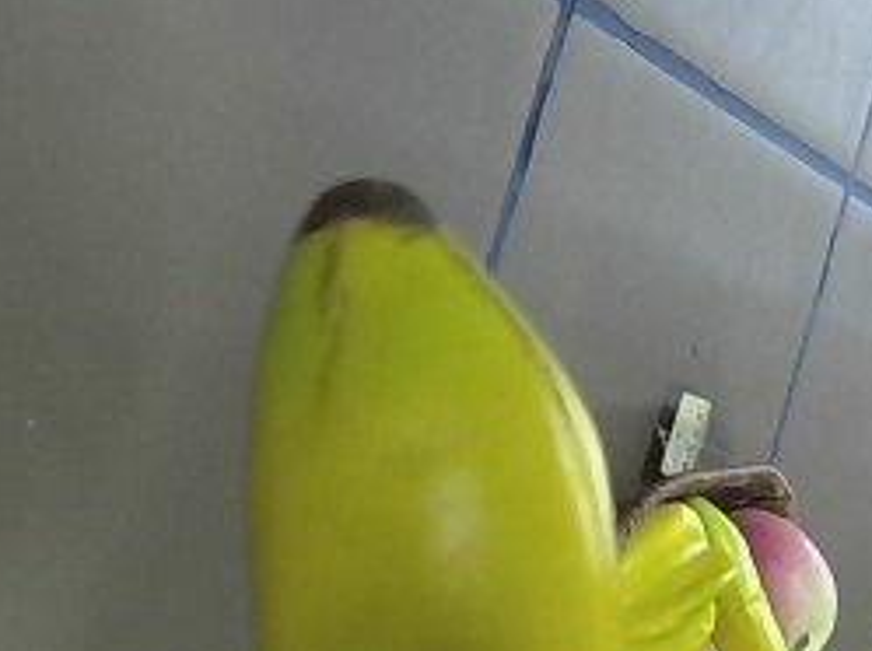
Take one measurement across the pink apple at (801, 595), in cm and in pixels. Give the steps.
True size: about 7.3 cm
Edge pixels: (770, 514), (822, 647)
Apparent size = sqrt((822 - 770)^2 + (647 - 514)^2) = 143 px
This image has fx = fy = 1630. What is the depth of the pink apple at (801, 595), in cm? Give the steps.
Depth = focal length * true size / apparent size = 1630 * 7.3 / 143 = 83.2 cm
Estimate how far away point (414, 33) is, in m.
0.579
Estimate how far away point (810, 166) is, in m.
0.932
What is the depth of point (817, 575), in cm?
83.8
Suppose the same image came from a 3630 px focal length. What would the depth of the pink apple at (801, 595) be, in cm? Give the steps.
Depth = focal length * true size / apparent size = 3630 * 7.3 / 143 = 185.3 cm
